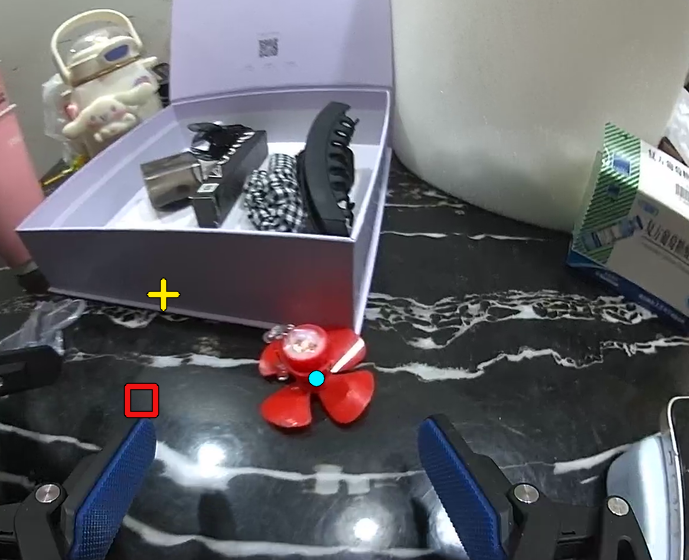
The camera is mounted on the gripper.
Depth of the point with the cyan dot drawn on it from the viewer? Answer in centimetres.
14 centimeters
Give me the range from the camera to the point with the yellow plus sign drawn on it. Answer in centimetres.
18 centimeters
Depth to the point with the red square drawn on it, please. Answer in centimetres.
15 centimeters
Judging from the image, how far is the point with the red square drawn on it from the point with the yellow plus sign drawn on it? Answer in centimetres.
6 centimeters
